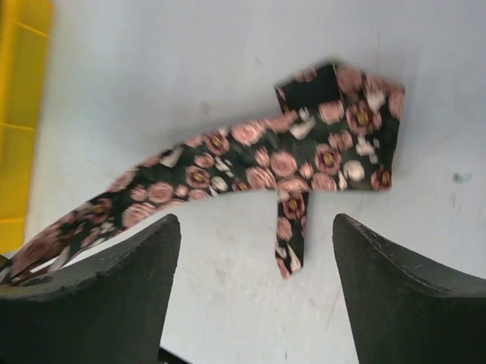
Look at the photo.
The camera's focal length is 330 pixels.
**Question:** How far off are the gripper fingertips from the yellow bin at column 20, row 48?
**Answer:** Approx. 16.6 in

